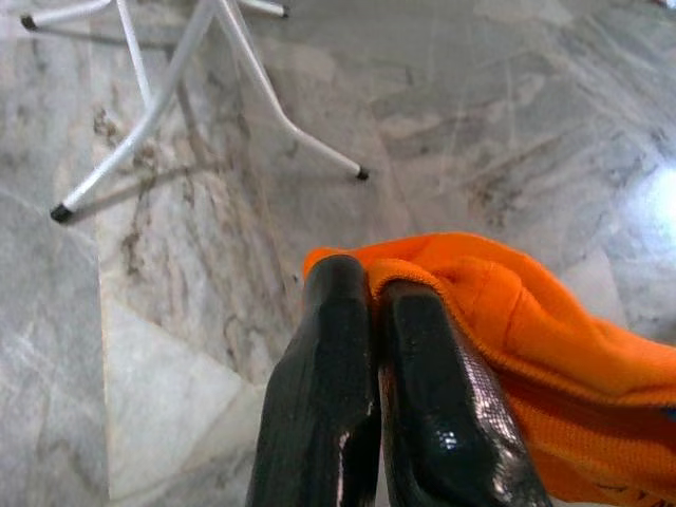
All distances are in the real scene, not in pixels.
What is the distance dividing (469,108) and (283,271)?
72.0 cm

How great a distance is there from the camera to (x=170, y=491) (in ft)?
2.01

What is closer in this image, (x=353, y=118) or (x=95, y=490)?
(x=95, y=490)

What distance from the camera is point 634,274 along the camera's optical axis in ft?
3.43

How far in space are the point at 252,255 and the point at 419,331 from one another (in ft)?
2.48

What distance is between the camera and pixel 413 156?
1013mm

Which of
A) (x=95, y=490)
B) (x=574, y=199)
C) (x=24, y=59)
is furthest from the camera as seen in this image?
(x=574, y=199)

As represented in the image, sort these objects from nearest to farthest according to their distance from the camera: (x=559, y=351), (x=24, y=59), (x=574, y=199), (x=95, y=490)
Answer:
(x=559, y=351), (x=95, y=490), (x=24, y=59), (x=574, y=199)

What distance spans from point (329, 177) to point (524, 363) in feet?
2.83

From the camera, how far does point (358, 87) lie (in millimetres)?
1072

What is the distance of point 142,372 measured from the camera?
66.7cm

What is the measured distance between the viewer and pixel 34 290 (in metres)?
0.68

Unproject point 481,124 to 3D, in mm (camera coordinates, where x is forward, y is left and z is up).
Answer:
(1141, -366, 350)

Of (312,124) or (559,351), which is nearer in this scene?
(559,351)

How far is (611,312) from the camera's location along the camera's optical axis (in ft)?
3.18

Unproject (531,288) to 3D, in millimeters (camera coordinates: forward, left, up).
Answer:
(89, -39, -7)

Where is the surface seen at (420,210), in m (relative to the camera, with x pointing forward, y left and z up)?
(0.946, -0.169, 0.097)

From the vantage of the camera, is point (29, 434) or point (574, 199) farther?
point (574, 199)

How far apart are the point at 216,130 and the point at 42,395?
572 mm

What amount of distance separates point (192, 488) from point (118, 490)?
0.324 ft

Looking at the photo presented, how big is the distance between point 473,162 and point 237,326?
0.70 m

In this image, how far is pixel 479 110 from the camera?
116.5 centimetres

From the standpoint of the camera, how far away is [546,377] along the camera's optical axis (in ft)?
0.27
